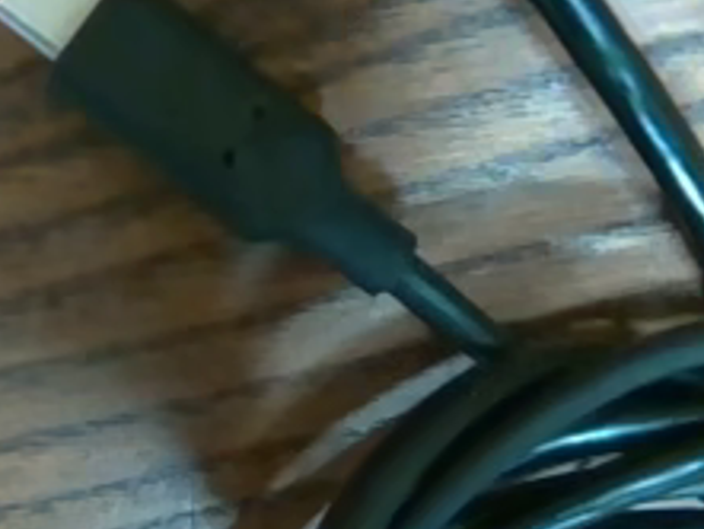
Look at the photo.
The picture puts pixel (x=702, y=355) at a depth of 3.8 inches.
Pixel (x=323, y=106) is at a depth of 3.7 inches.
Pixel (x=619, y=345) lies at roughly 3.9 inches from the camera.
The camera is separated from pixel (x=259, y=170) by 3.5 inches.
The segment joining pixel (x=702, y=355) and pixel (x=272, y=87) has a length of 1.8 inches.
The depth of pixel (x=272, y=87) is 3.6 inches.
